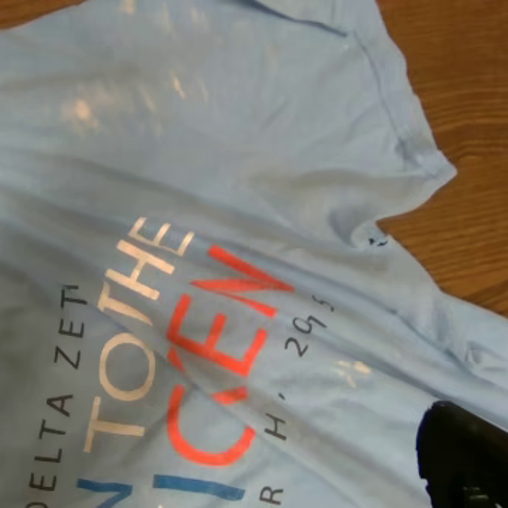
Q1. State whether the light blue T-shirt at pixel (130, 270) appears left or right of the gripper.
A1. Left.

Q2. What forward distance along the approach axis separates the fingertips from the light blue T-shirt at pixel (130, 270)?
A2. 15.9 cm.

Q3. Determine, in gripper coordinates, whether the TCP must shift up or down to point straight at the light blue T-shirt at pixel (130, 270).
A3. Down.

